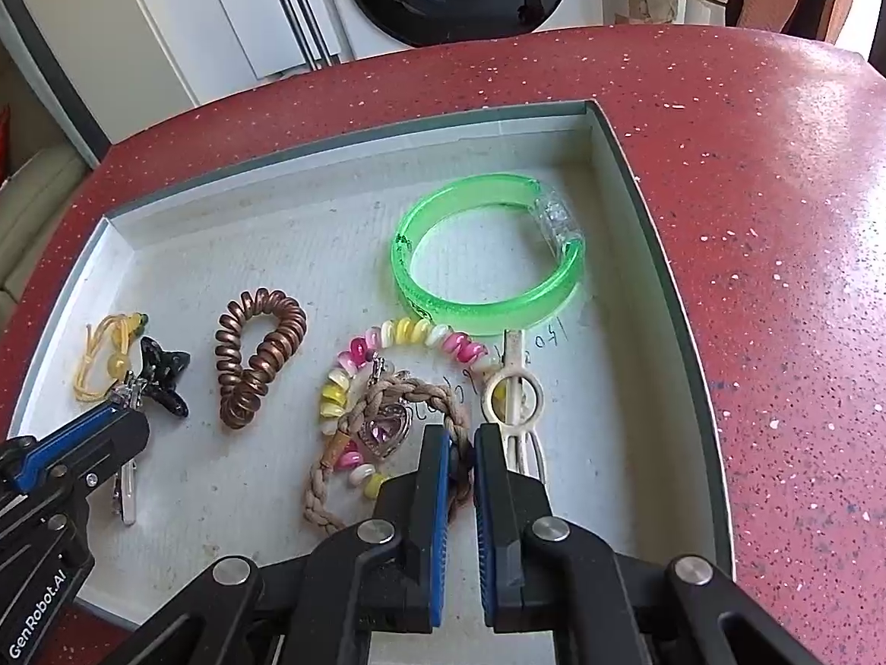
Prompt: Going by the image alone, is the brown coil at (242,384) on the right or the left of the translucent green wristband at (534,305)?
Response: Left

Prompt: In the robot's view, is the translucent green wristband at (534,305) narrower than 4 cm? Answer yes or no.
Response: No

